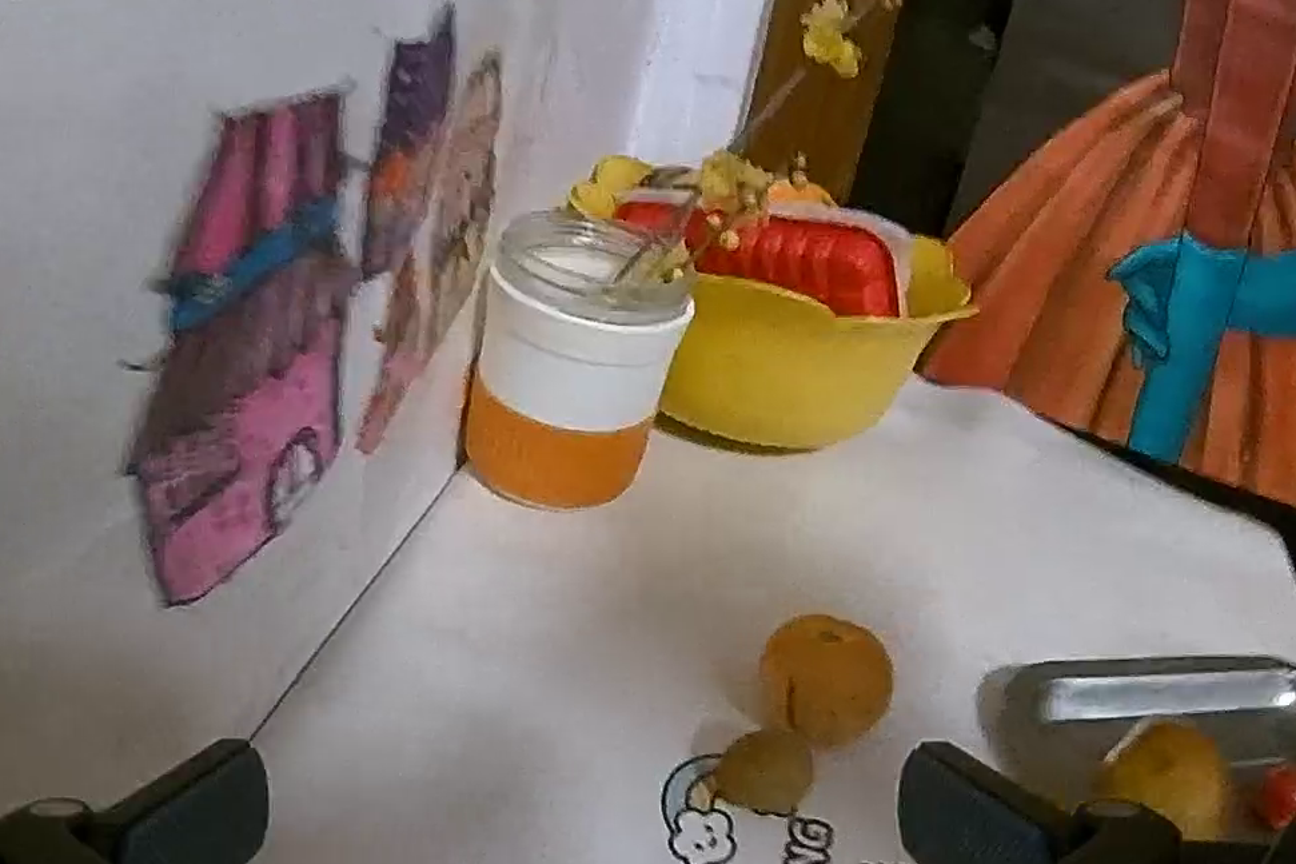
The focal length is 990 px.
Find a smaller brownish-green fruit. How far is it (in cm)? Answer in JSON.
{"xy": [765, 769], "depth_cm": 29.1}
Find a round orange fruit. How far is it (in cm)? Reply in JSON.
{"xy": [825, 676], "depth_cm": 31.0}
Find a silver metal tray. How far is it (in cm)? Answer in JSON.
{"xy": [1163, 689], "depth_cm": 36.7}
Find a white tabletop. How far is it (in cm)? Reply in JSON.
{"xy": [1043, 518], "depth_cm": 50.7}
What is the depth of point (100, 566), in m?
0.178
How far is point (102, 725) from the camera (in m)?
0.185
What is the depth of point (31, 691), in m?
0.164
